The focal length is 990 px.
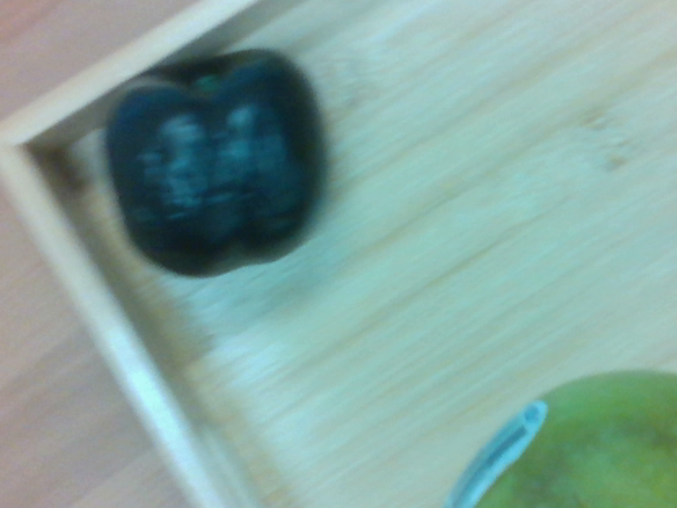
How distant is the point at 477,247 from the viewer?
25.1 cm

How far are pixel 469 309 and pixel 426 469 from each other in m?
0.042

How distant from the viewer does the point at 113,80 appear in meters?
0.246

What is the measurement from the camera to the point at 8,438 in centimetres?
26.9

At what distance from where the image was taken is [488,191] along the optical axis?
251 mm

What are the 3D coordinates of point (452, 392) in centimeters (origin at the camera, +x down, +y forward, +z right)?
(3.6, 25.1, 2.9)

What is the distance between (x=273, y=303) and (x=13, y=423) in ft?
0.254

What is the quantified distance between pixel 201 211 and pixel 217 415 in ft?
0.203

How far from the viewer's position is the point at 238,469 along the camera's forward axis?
255mm

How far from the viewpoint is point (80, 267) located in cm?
24.6

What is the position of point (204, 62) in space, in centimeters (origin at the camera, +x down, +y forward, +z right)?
(-4.7, 24.4, -3.2)

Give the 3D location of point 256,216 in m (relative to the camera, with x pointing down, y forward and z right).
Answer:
(-0.009, 0.226, -0.018)

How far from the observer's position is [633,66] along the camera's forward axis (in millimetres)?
249

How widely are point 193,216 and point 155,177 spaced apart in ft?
0.038

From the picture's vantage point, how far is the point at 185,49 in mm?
248

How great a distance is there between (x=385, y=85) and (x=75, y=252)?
0.287ft

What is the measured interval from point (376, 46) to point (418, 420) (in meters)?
0.097

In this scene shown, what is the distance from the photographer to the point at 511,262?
9.86 inches
